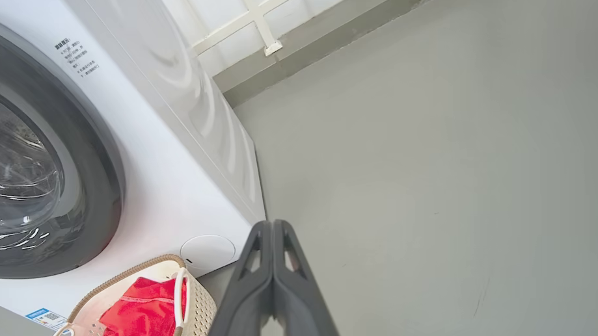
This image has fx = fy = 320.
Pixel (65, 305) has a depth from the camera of 60.5 centimetres.
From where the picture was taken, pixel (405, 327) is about 42.3 centimetres away.
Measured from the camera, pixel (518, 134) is 57.1 centimetres away.
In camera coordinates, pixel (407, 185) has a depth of 59.3 centimetres.
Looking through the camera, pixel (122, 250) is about 54.5 centimetres away.
